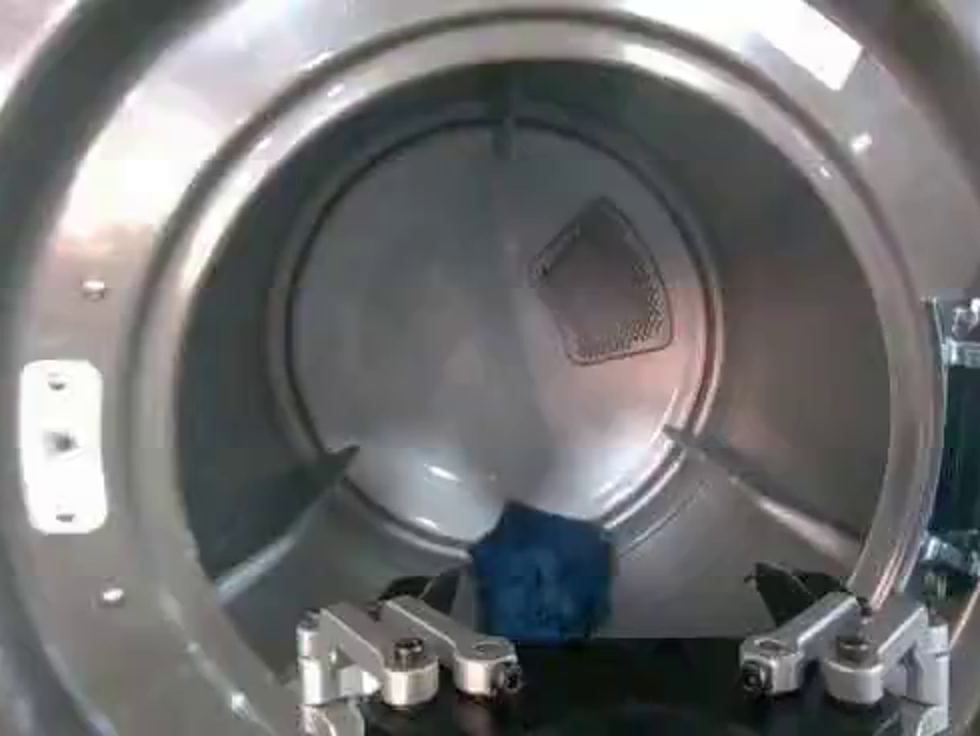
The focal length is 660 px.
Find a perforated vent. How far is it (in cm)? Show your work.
Position in the image: (597, 279)
Edge pixels: (569, 224), (633, 355)
Size in the image = √((633 − 569)² + (355 − 224)²) = 146 px
Actual size ≈ 3.0 cm
Distance = focal length × actual size ÷ size in the image = 660 × 3.0 ÷ 146 = 13.6 cm
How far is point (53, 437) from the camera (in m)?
0.044
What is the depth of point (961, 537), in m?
0.054
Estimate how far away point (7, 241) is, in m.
0.040
